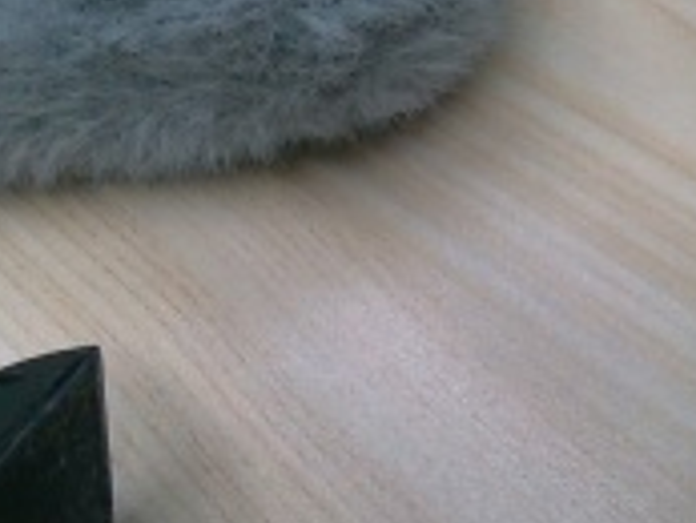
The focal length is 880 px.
### I want to know how far the spot at pixel <416, 364> is from the camera. In inches, please. Digits only.
4.5

### Would you say the spot at pixel <14, 307> lies more than 10 inches from where the camera is? Yes or no?
no

### need distance the spot at pixel <142, 512> to the spot at pixel <331, 199>
In inches, please. Digits only.
2.0

### Find the distance between the spot at pixel <74, 380> and the camera. In inches, please. Digits only.
3.1

### depth check: the spot at pixel <685, 484> vs the spot at pixel <114, 162>, which is farther
spot at pixel <114, 162>

